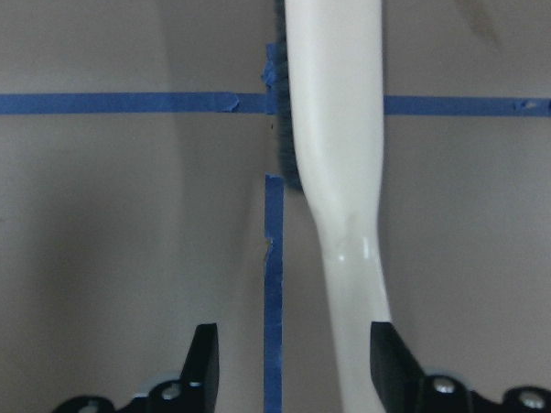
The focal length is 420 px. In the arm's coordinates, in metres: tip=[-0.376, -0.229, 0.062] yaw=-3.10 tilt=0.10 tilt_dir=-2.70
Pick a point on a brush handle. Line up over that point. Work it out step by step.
Brush handle: pixel (334, 10)
Spot straight below the gripper: (272, 291)
Offset right in the image ≈ 0.022 m
Offset up in the image ≈ 0.131 m
Image right, in the arm's axes = (cos(yaw), sin(yaw)) = (cos(-3.10), sin(-3.10)) = (-0.999, -0.042)
Image up, in the arm's axes = (-sin(yaw), cos(yaw)) = (0.042, -0.999)
Move = offset right · image right + offset up · image up = 0.022 · (-0.999, -0.042) + 0.131 · (0.042, -0.999) = (-0.016, -0.132) m
Target = tip + move = (-0.376, -0.229) + (-0.016, -0.132) = (-0.392, -0.361) m
Length of the move = √((-0.016)² + (-0.132)²) = 0.133 m
Lined up already (within 0.02 m)? 0.133 ≥ 0.02, so no
